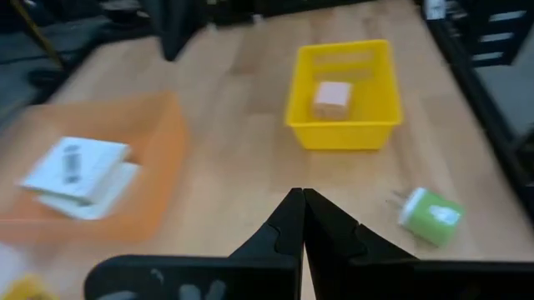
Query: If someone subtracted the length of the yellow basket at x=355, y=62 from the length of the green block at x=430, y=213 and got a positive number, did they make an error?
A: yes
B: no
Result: A
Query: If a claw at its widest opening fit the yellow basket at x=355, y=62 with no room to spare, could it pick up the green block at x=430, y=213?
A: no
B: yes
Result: B
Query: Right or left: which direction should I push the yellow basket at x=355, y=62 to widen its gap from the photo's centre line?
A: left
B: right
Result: B
